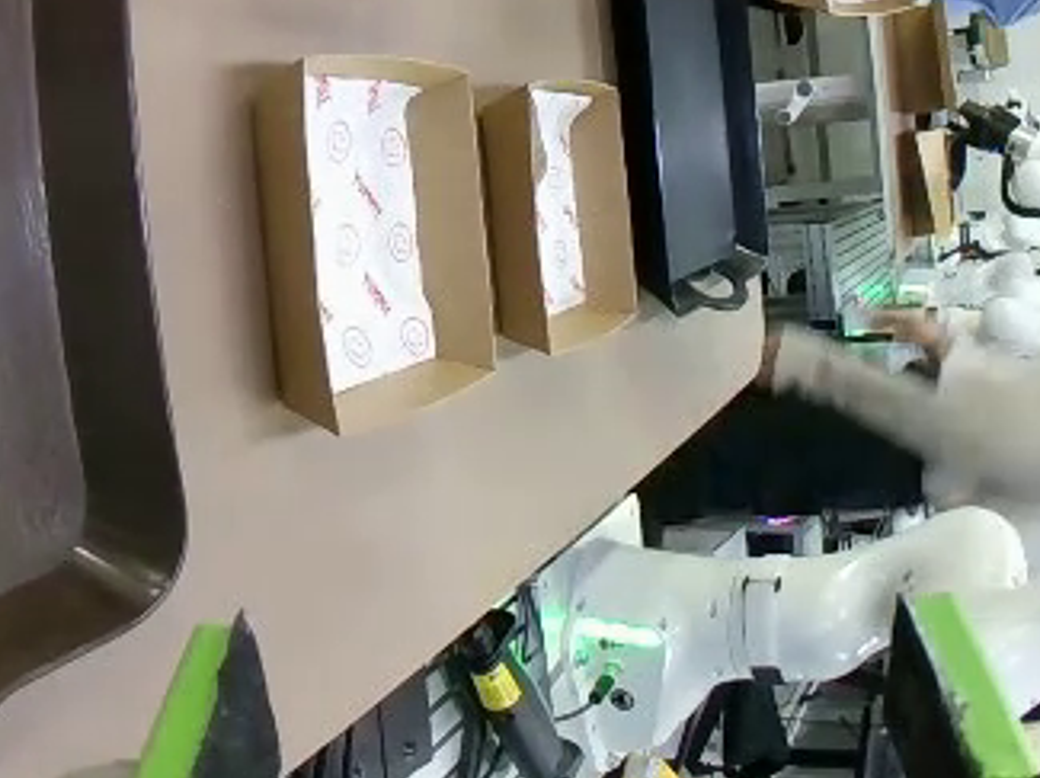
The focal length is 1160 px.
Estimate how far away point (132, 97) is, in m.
0.34
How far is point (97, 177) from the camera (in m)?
0.34
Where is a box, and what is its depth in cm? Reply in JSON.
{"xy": [440, 113], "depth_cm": 53.9}
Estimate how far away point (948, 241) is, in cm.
287.9
